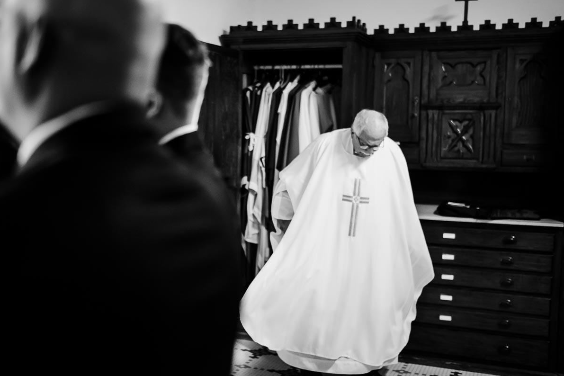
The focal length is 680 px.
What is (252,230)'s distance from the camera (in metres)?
4.56

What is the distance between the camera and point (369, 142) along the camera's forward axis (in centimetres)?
364

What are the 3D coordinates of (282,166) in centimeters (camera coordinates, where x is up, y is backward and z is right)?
(14, -447, 0)

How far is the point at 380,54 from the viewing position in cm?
451

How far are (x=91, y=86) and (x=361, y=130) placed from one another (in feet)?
10.3

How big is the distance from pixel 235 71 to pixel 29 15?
13.0 feet

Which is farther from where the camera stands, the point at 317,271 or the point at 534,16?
the point at 534,16

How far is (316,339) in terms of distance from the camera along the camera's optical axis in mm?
3687

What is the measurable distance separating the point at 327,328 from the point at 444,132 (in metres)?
1.54

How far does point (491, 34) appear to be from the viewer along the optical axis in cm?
426

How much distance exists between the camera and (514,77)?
428 centimetres

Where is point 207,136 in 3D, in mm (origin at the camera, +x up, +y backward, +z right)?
(312, -4070, -450)

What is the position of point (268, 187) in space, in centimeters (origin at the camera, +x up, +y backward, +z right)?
(0, -452, -9)

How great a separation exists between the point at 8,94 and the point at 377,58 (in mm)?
4120

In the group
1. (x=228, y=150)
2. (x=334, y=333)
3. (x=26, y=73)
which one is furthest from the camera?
(x=228, y=150)

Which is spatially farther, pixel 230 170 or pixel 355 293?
pixel 230 170

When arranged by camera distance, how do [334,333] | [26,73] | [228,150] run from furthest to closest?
1. [228,150]
2. [334,333]
3. [26,73]

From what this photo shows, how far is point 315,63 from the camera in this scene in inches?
190

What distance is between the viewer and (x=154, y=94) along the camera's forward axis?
1479 millimetres

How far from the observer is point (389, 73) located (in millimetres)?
4515

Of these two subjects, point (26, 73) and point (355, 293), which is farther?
point (355, 293)

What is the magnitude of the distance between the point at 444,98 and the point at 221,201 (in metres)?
3.79

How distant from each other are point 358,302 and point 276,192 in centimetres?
82
